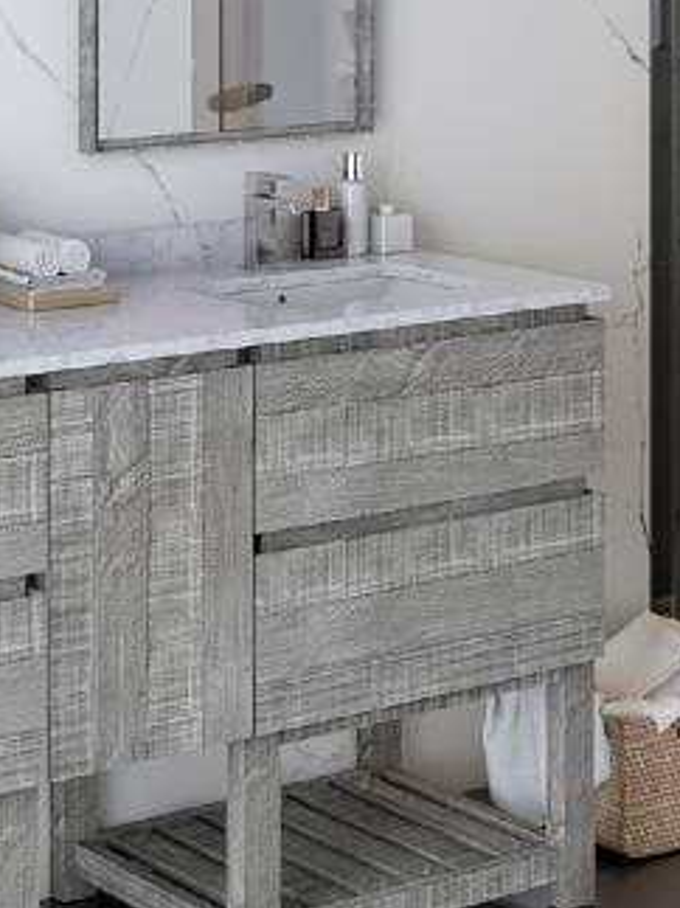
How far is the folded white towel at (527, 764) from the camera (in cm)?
416.0
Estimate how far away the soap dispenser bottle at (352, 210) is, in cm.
410.5
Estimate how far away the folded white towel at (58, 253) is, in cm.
368.6
